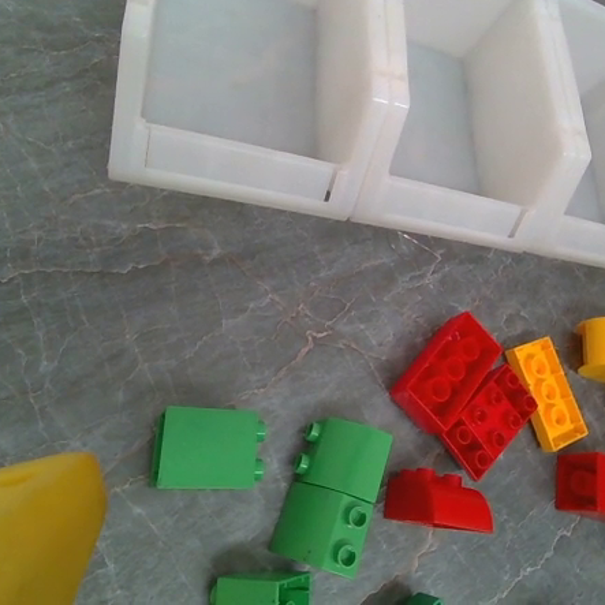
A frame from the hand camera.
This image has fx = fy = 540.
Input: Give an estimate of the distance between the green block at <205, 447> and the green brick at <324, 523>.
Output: Around 0.063 meters.
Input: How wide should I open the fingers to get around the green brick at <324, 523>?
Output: Around 0.041 meters.
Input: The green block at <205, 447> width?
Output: Around 0.041 meters.
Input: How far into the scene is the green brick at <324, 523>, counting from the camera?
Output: Around 0.233 meters.
